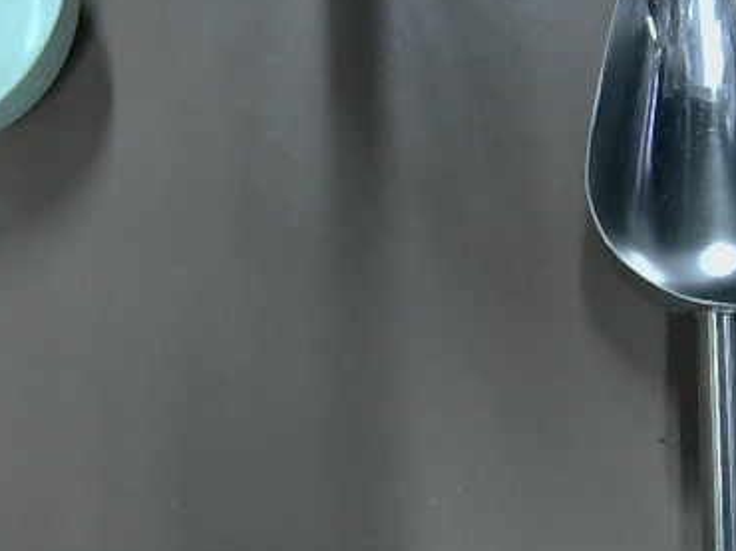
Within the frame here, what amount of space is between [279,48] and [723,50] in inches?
6.98

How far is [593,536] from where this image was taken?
13.63 inches

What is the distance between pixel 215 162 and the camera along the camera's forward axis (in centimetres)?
38.3

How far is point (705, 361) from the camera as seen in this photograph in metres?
0.312

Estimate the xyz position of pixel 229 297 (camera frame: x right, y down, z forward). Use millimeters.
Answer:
(-56, 9, 374)

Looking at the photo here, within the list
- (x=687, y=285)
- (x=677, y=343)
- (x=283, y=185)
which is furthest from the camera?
(x=283, y=185)

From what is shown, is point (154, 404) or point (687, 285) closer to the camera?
point (687, 285)

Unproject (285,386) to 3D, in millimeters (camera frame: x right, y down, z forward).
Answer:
(-33, 44, 366)

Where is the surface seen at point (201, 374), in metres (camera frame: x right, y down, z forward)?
(-0.067, 0.040, 0.370)

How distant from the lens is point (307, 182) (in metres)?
0.378

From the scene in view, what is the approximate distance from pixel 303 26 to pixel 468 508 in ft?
0.683

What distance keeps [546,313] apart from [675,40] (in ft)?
0.385

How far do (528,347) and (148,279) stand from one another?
156mm

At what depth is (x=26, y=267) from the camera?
15.11 inches

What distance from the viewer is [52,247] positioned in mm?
384

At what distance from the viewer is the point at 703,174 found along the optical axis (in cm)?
34.2

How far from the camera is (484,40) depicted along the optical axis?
0.381 meters

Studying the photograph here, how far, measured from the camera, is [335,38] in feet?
1.269

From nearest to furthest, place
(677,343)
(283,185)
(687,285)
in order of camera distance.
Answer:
(687,285)
(677,343)
(283,185)

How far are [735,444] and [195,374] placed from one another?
8.02 inches

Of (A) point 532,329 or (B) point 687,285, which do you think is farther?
(A) point 532,329

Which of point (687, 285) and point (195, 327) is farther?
point (195, 327)

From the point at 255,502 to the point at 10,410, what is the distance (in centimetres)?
10.7
